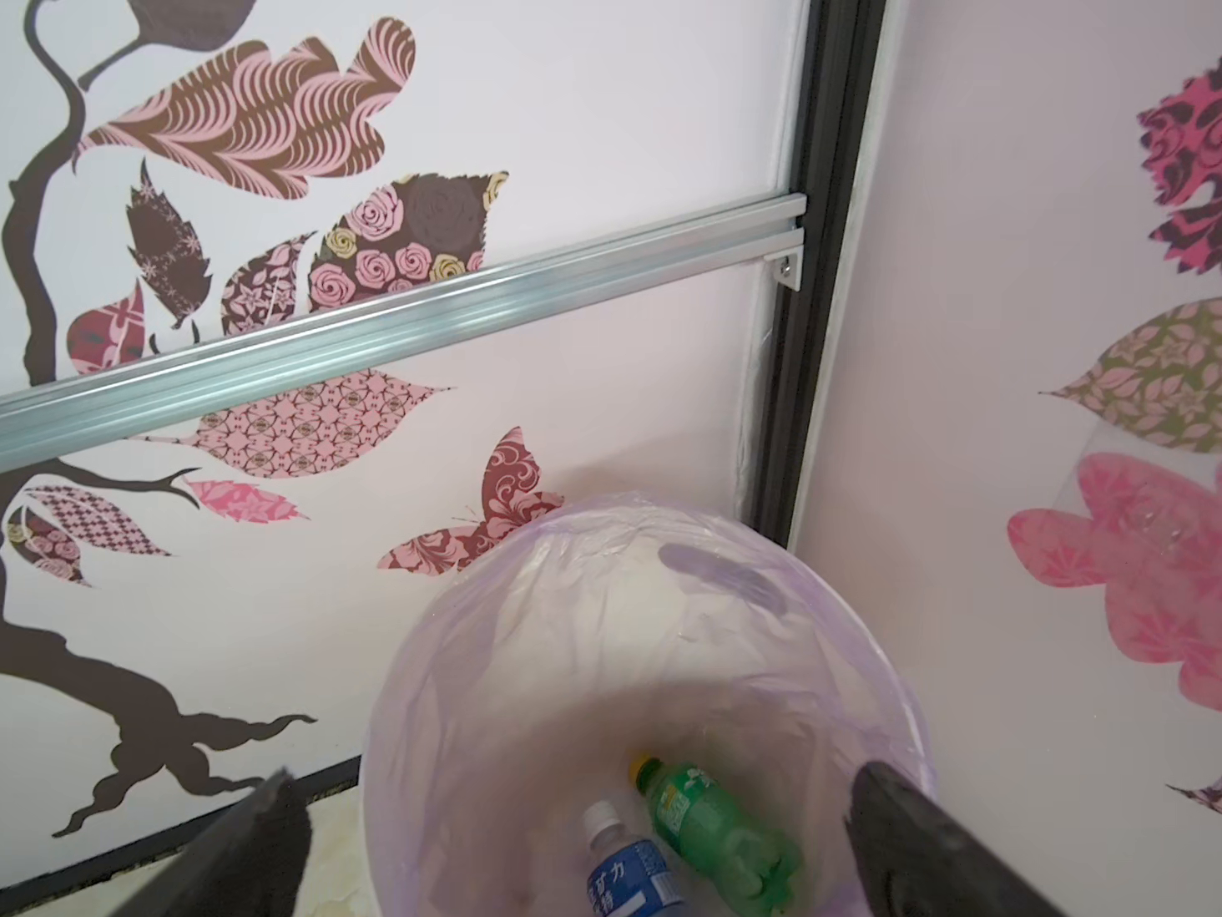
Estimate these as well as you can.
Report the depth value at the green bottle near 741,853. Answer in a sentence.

Measured from the camera, the green bottle near 741,853 is 38.0 centimeters away.

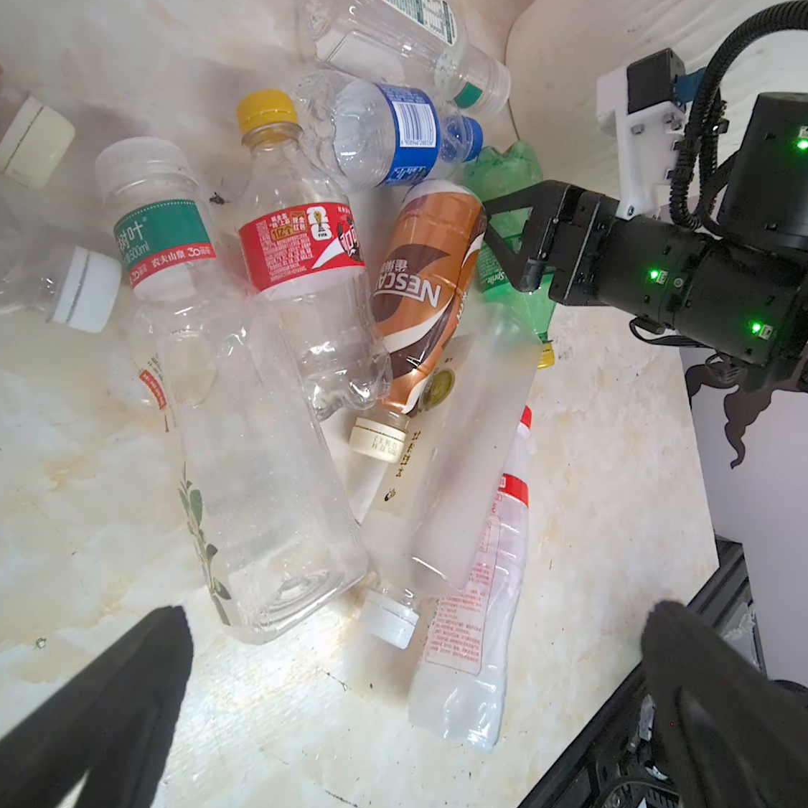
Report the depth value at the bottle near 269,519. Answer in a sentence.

Measured from the camera, the bottle near 269,519 is 19.1 centimeters away.

